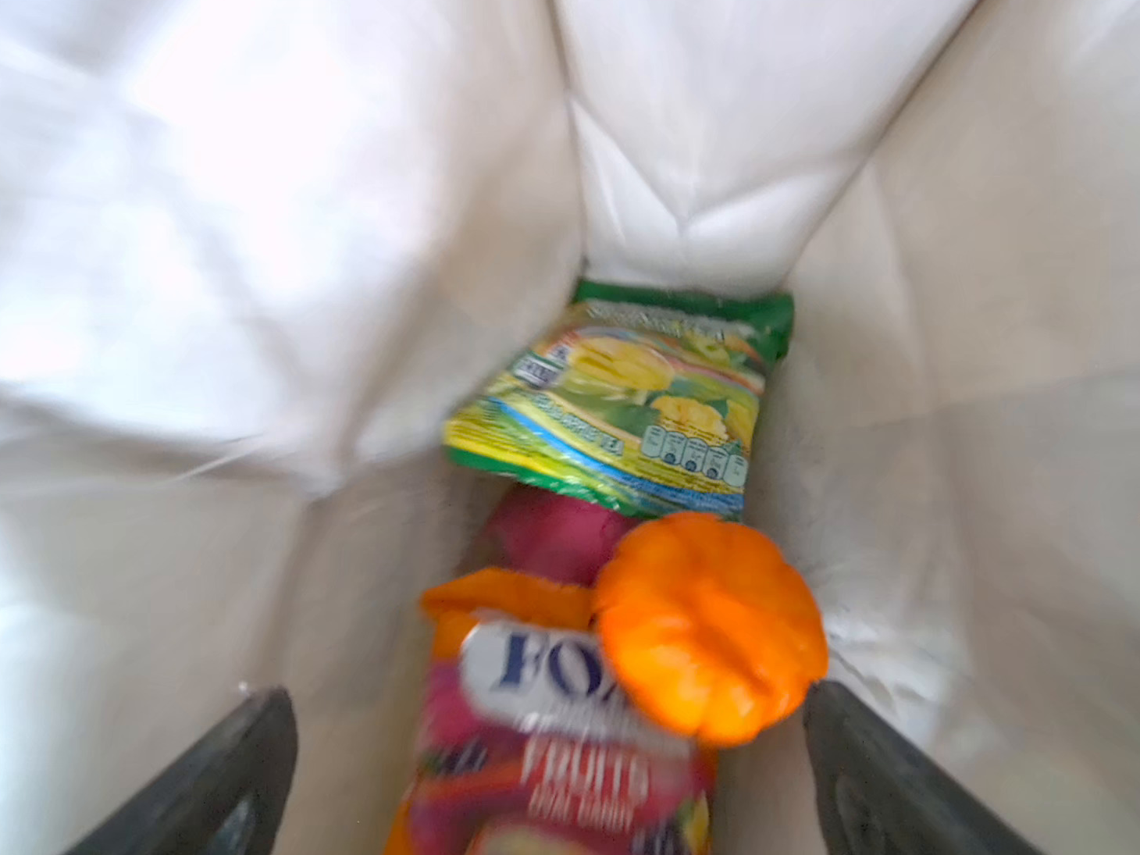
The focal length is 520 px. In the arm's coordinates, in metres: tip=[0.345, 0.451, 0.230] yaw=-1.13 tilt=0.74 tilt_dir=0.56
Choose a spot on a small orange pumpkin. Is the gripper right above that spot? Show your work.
Small orange pumpkin: pixel (709, 616)
Spot straight below the gripper: (576, 636)
Error right in the picture ≈ 0.042 m
Error up in the picture ≈ 0.010 m
Picture right, in the arm's axes = (cos(yaw), sin(yaw)) = (cos(-1.13), sin(-1.13)) = (0.427, -0.904)
Picture up, in the arm's axes = (-sin(yaw), cos(yaw)) = (0.904, 0.427)
Move = error right × picture right + error up × picture up = 0.042 × (0.427, -0.904) + 0.010 × (0.904, 0.427) = (0.027, -0.034) m
Target = tip + move = (0.345, 0.451) + (0.027, -0.034) = (0.372, 0.417) m
Length of the move = √(0.027² + (-0.034)²) = 0.043 m
Lined up (within 0.02 m)? 0.043 ≥ 0.02, so no
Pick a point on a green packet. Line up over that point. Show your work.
Green packet: pixel (615, 417)
Spot straight below the gripper: (576, 636)
Error right in the picture ≈ 0.017 m
Error up in the picture ≈ 0.079 m
Picture right, in the arm's axes = (cos(yaw), sin(yaw)) = (cos(-1.13), sin(-1.13)) = (0.427, -0.904)
Picture up, in the arm's axes = (-sin(yaw), cos(yaw)) = (0.904, 0.427)
Move = error right × picture right + error up × picture up = 0.017 × (0.427, -0.904) + 0.079 × (0.904, 0.427) = (0.079, 0.018) m
Target = tip + move = (0.345, 0.451) + (0.079, 0.018) = (0.424, 0.469) m
Length of the move = √(0.079² + 0.018²) = 0.081 m
Already lined up (within 0.02 m)? 0.081 ≥ 0.02, so no
